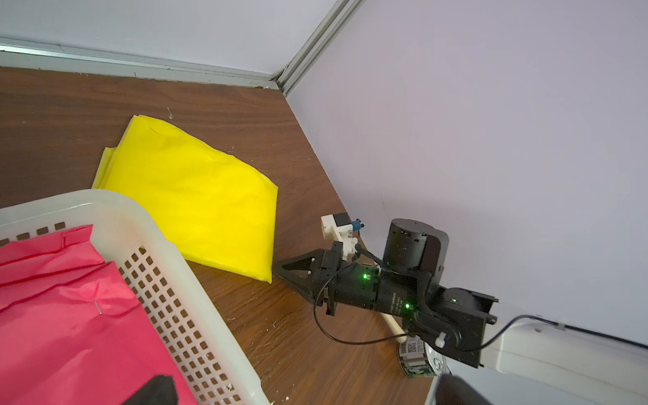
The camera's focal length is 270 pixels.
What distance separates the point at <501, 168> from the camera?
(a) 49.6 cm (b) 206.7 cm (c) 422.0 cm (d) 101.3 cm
(a)
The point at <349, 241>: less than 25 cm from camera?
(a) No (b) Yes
(a)
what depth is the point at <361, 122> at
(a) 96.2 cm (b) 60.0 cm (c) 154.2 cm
(b)
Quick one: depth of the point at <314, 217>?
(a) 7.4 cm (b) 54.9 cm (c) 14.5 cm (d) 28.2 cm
(b)
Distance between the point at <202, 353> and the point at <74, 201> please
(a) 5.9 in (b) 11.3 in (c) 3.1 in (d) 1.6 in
(a)
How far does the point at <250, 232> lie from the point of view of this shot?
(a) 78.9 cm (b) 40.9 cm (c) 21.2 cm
(b)
